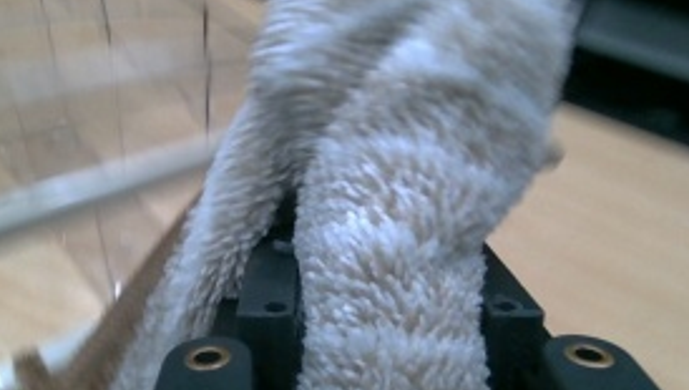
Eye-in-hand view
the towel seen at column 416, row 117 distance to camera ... 8 cm
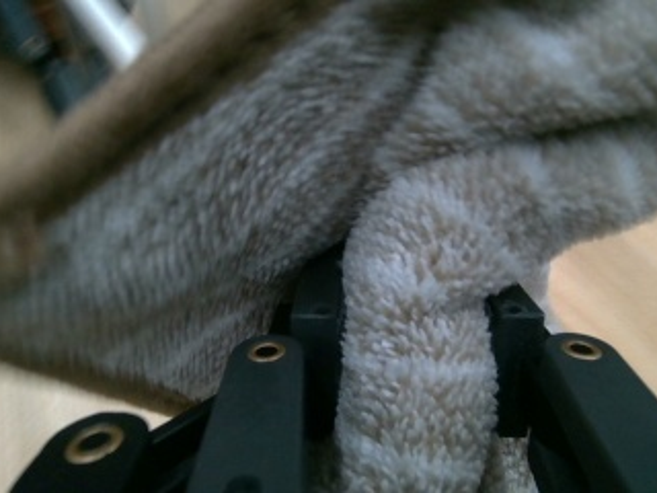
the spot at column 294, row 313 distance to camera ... 7 cm
